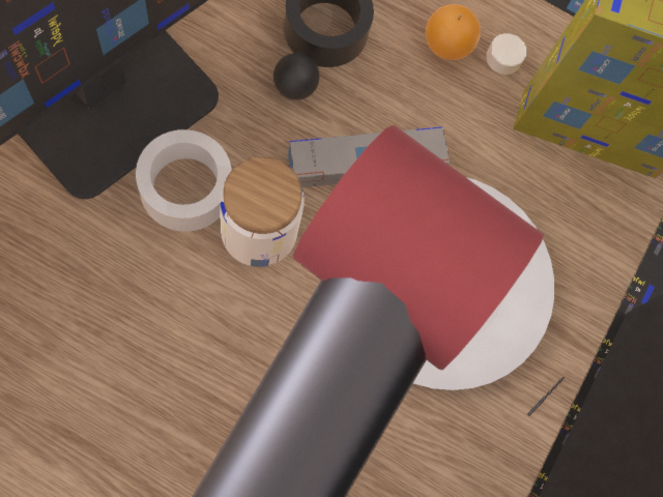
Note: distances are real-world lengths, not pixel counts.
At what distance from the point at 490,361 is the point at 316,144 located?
32.4 cm

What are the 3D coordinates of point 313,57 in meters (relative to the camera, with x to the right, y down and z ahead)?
(-0.023, -0.237, 1.122)

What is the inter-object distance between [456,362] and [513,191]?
0.767 ft

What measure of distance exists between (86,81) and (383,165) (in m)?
0.708

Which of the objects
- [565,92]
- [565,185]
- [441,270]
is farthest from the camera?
[565,185]

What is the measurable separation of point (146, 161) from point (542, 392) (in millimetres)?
528

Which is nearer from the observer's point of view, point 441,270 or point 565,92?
point 441,270

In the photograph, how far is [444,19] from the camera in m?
1.110

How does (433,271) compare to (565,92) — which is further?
(565,92)

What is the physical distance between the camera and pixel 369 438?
38.3 cm

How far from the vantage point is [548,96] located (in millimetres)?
1047

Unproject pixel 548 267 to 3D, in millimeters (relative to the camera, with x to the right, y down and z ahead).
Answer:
(257, 23, 1070)

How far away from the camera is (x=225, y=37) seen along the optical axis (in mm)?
1137

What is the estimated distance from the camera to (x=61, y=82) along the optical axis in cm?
96.4

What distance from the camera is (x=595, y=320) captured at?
1080 millimetres

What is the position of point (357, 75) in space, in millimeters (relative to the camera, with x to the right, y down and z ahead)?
(33, -219, 1142)

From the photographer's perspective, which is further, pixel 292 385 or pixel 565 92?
pixel 565 92

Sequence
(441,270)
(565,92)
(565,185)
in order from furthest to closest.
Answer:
(565,185)
(565,92)
(441,270)

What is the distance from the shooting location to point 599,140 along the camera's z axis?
1101 mm

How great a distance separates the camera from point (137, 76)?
1.098 metres

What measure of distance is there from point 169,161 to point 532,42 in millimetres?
498

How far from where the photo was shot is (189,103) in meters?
1.095

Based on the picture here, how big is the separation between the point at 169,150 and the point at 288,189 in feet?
0.604
